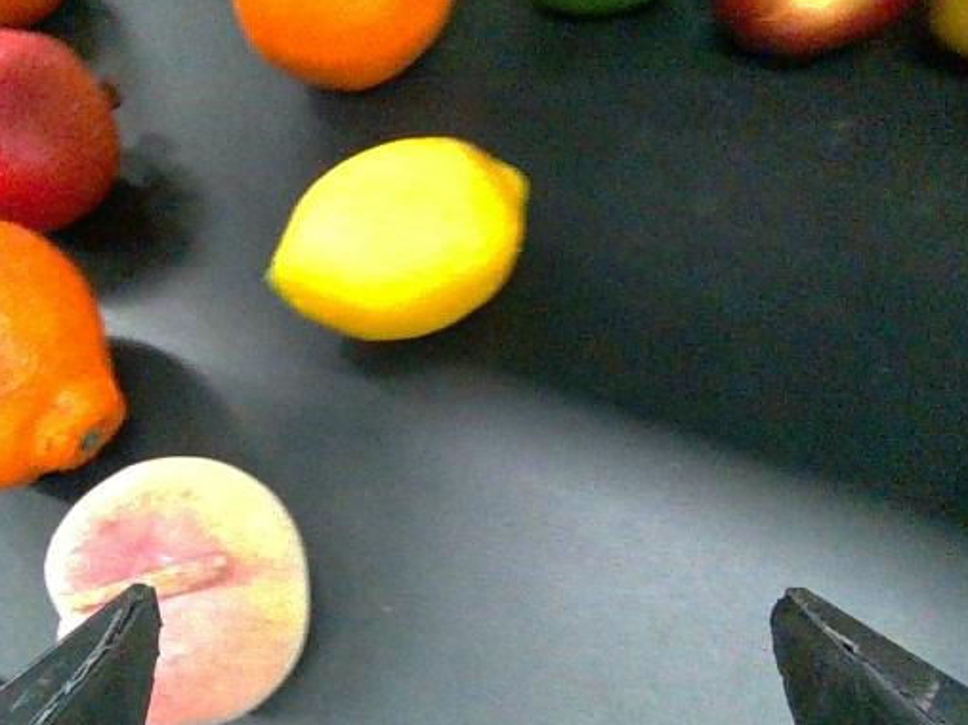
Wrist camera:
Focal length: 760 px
- the red apple at (791, 16) vert. offset from the gripper's centerline, wrist cam: Up: 6.8 cm.
- the lemon at (401, 239) vert. offset from the gripper's centerline, wrist cam: Up: 0.8 cm.
- the red apple at (791, 16) forward distance from tips along the gripper's axis: 24.0 cm.
- remaining end effector advance to the lemon at (401, 239): 15.7 cm.
- lateral gap from the gripper to the red apple at (791, 16): Right: 13.5 cm.
- the lemon at (401, 239) horizontal offset from tool tip: Left: 0.7 cm.
